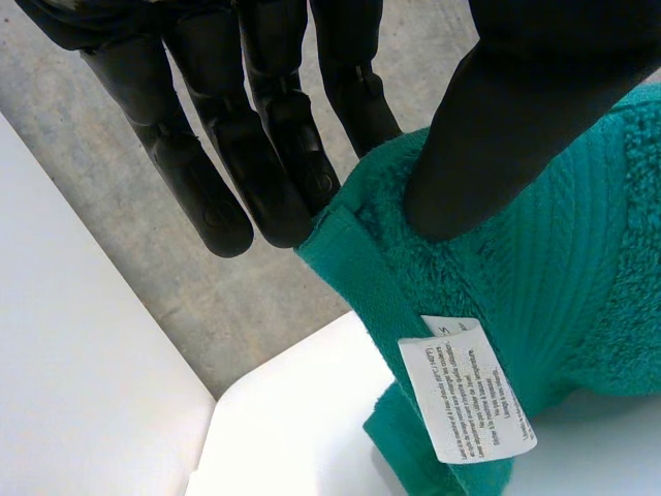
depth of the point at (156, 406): 47.9 cm
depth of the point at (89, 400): 39.6 cm
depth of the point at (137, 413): 44.5 cm
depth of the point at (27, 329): 37.2 cm
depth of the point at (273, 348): 60.5 cm
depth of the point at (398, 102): 55.7 cm
